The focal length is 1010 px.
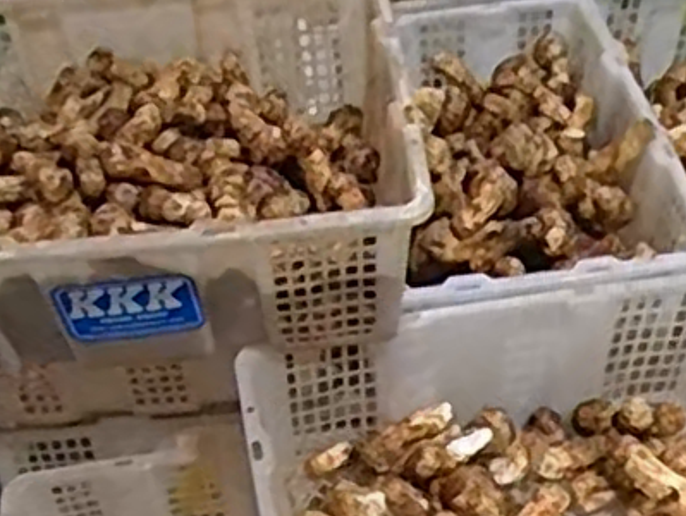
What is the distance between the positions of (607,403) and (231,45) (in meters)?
0.51

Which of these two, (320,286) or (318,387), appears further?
(318,387)

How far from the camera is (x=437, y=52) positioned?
1.29m

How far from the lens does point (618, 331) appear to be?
95.6 cm

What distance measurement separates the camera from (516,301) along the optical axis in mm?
907

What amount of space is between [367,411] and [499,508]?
16.1 cm

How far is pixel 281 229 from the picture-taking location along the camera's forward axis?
752 mm

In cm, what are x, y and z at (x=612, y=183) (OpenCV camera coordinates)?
(28.8, -7.8, 109.0)

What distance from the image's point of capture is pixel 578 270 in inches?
36.43

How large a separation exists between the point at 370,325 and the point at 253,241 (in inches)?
6.22

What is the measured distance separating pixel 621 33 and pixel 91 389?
33.10 inches

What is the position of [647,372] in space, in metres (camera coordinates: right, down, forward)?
(0.303, 0.114, 0.995)

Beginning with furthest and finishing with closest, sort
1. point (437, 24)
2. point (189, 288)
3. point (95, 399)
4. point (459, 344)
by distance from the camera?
point (437, 24) > point (95, 399) > point (459, 344) > point (189, 288)

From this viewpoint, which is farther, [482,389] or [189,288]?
[482,389]

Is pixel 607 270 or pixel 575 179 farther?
pixel 575 179

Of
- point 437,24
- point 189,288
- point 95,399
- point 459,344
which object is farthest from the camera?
point 437,24

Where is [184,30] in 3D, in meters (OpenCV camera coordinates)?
(-0.159, -0.228, 1.052)

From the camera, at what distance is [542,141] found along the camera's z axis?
112.2 cm

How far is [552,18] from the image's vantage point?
4.251 feet

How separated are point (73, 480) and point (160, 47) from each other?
0.45 m

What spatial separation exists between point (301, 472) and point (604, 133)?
0.52 meters

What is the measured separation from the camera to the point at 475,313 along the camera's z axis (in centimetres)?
90.1

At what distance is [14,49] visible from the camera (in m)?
1.03
